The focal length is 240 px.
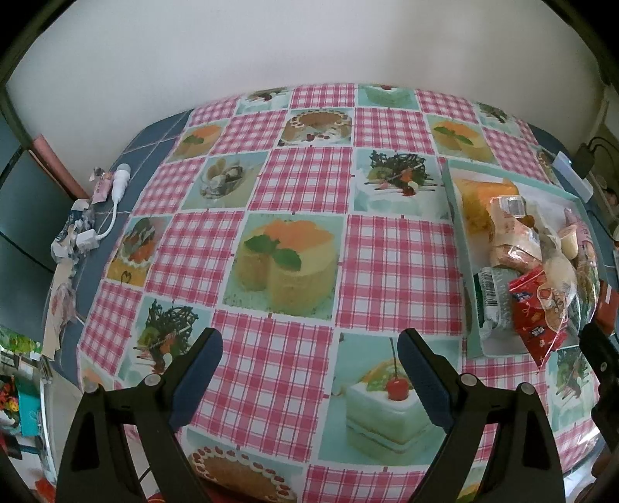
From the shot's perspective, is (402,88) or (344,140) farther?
(402,88)

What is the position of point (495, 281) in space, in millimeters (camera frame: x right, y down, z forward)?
(172, 14, 169)

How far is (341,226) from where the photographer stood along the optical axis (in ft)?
0.828

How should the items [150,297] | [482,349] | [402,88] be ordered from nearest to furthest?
1. [482,349]
2. [150,297]
3. [402,88]

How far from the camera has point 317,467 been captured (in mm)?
142

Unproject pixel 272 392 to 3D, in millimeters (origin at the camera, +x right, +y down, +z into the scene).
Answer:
(-31, 111, 185)

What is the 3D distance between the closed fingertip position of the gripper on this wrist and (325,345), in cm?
8.0

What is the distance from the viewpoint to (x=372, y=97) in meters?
0.354

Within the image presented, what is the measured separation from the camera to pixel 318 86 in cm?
38.3

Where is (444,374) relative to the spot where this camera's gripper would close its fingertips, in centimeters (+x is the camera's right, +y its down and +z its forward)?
(4.9, 0.4, -6.2)

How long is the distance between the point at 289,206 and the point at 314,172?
0.064 m

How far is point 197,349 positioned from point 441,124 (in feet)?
1.486

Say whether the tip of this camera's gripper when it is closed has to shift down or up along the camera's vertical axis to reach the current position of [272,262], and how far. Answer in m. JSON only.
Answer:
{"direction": "up", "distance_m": 0.038}

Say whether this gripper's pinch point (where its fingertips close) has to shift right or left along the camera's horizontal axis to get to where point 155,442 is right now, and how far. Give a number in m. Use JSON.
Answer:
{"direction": "left", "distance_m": 0.041}

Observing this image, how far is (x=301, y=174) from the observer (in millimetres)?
299

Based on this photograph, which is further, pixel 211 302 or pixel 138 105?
pixel 138 105

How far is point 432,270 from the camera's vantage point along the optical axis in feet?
0.704

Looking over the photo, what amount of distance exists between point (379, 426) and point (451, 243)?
0.196 meters

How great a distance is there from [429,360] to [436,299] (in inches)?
5.74

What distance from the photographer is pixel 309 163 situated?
1.002 feet

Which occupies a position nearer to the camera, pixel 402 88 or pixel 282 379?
pixel 282 379

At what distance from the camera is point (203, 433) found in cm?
16.5

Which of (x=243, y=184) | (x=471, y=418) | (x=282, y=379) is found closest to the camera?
(x=471, y=418)

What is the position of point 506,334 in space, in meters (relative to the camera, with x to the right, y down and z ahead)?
(0.196, 0.068, 0.167)

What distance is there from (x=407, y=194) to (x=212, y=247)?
0.241 m

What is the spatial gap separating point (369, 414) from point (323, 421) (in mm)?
39

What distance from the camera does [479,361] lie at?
6.56 inches
